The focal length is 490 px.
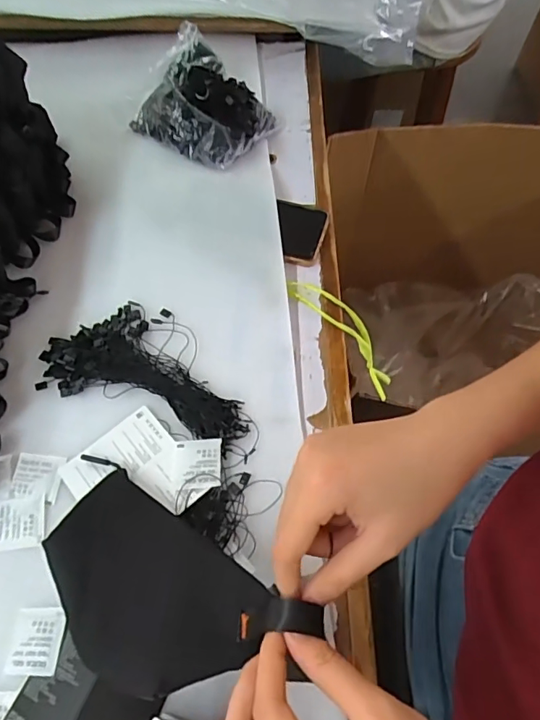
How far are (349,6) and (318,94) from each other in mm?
108

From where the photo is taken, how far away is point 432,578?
1.282ft

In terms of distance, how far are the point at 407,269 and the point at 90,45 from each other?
79.5 cm

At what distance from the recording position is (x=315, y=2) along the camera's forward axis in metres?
0.62

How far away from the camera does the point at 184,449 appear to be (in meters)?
0.42

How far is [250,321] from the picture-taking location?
1.582 feet

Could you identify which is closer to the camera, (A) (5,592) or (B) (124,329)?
(A) (5,592)

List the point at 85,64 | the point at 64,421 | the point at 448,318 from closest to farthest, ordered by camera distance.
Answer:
the point at 64,421
the point at 85,64
the point at 448,318

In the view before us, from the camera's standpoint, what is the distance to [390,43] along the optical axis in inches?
26.89

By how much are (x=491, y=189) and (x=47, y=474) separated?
1000 millimetres

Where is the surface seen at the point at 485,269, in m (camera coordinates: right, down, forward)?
(0.515, -0.217, 1.175)

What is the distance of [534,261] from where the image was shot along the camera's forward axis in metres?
1.16

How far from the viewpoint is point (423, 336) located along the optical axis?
120.4cm

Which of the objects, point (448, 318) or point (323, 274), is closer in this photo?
point (323, 274)

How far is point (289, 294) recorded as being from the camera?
0.51 m

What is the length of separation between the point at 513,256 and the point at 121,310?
1.00 m

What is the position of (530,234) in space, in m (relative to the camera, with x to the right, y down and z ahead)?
(0.589, -0.283, 1.108)

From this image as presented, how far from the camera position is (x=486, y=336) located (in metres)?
1.08

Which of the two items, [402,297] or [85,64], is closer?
[85,64]

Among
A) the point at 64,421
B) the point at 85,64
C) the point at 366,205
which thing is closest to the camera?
the point at 64,421

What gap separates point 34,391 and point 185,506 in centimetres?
18.3

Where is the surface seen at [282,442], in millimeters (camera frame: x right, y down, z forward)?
(11, 72, 427)

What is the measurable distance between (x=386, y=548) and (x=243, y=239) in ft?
1.21
